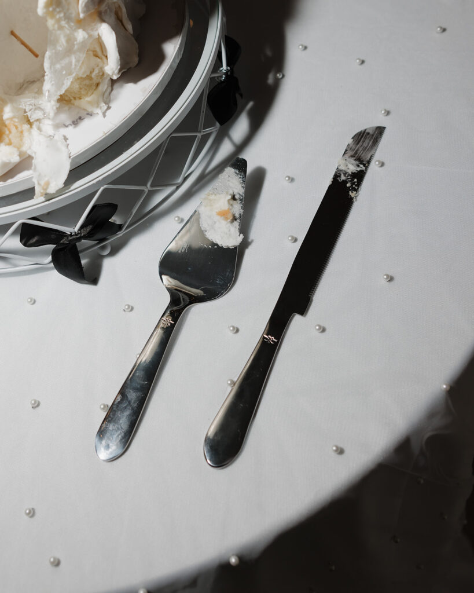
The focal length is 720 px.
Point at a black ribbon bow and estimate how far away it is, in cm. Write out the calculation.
Location: (70, 241)
Opposite edges: (25, 246), (119, 224)
Size in pixels = √((119 - 25)² + (246 - 224)²) = 97 px
Physical size ≈ 7.5 cm
Depth = focal length · physical size / size in pixels = 720 · 7.5 / 97 = 55.7 cm
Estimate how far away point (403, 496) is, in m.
0.495
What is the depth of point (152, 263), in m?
0.594
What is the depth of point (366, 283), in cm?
55.9
